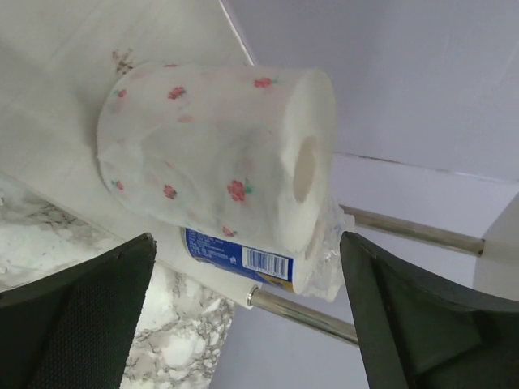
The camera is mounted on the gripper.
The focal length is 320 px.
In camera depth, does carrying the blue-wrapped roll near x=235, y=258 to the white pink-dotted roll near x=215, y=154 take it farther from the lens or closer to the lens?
closer

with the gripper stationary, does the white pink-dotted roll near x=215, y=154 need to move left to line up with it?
no

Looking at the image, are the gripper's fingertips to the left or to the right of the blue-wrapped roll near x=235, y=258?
right

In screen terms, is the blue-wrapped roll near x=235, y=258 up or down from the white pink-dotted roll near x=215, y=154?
down

